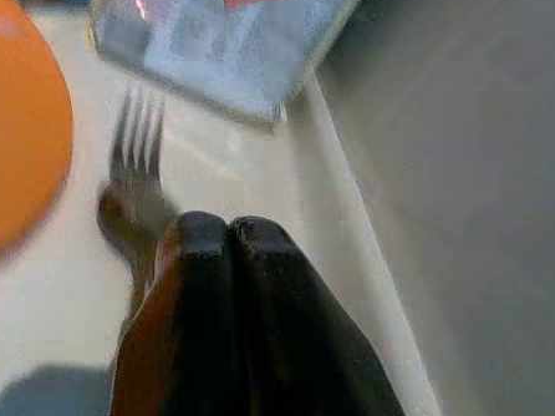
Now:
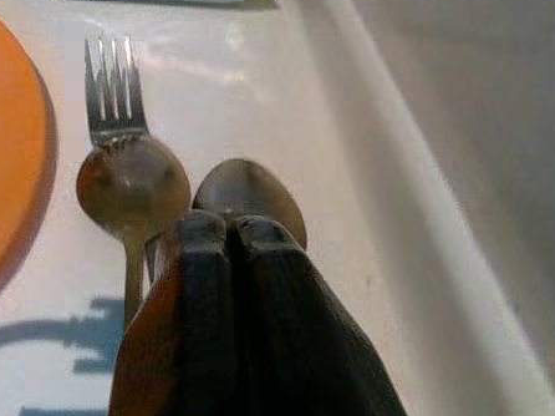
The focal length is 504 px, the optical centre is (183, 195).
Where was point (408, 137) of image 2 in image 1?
[376, 263]
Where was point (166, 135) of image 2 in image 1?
[168, 195]
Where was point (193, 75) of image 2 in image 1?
[198, 158]
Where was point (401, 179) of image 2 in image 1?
[364, 295]
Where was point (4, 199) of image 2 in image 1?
[29, 189]
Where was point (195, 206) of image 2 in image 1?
hidden
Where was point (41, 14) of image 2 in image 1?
[80, 60]
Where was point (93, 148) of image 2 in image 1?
[107, 181]
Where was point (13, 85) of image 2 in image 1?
[54, 102]
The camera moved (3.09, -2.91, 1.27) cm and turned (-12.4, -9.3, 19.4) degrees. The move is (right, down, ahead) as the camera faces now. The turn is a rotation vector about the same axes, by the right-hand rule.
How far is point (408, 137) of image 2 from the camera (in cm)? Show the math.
Match in image 1: (376, 263)
Lens distortion: small
Without the rotation = (376, 263) rotated by (12.4, 9.3, -19.4) degrees = (472, 67)
Parallax in y = 67 − 137 = -70 px
Pixels from centre = 67 − 195 = -128 px
Depth = (focal length × move down − pixels from centre × move ahead) / parallax = (504 × (-2.91) − (-128) × 1.27) / (-70) = (-1466.64 − (-162.56)) / (-70) = -1304.08 / (-70) = 18.6 cm
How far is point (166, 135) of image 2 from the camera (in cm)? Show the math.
Match in image 1: (168, 195)
Lens distortion: small
Without the rotation = (168, 195) rotated by (12.4, 9.3, -19.4) degrees = (232, 77)
Parallax in x = 232 − 166 = 66 px
Pixels from centre = 232 − 183 = 49 px
Depth = (focal length × move right − pixels from centre × move ahead) / parallax = (504 × 3.09 − 49 × 1.27) / 66 = (1557.36 − 62.23) / 66 = 1495.13 / 66 = 22.7 cm
